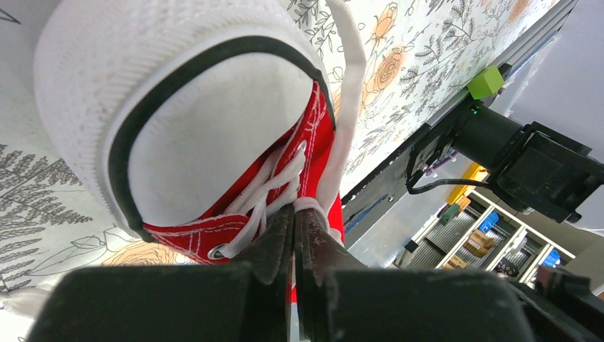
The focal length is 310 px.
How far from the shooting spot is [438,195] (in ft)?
2.18

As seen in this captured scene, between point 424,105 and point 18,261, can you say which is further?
point 424,105

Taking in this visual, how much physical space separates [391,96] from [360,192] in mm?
108

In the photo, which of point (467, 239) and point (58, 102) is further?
point (467, 239)

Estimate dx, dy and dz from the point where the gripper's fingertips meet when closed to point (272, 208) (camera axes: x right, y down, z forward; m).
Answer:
(-0.010, -0.005, -0.029)

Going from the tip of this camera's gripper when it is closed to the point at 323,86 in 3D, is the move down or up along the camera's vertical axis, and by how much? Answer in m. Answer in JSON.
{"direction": "up", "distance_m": 0.050}

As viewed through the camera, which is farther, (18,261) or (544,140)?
(544,140)

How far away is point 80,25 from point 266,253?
0.07 m

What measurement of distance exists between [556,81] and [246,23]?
0.71m

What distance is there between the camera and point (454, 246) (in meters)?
3.85

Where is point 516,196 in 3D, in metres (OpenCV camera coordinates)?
(0.231, 0.024, 0.329)

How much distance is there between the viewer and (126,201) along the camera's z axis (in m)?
0.07

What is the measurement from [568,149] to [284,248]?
1.129ft

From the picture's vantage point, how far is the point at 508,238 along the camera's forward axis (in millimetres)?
3832

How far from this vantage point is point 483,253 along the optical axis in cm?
384.6

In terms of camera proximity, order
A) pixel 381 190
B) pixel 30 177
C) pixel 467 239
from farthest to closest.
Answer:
pixel 467 239 > pixel 381 190 > pixel 30 177

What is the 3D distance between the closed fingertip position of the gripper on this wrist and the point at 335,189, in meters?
0.02

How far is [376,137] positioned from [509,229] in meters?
4.54

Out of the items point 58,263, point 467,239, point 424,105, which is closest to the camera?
point 58,263

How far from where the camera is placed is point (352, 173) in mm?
270

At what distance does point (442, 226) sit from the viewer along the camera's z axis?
4055mm

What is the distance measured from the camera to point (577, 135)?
59.0cm

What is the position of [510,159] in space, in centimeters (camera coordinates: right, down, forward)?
(23.2, -1.6, 34.0)

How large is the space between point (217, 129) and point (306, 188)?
0.07 metres

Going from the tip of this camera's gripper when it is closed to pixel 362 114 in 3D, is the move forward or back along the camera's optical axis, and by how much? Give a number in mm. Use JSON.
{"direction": "forward", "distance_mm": 69}

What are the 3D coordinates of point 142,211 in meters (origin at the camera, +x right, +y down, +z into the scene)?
(-0.042, 0.010, 0.079)

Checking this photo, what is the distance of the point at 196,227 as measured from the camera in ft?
0.30
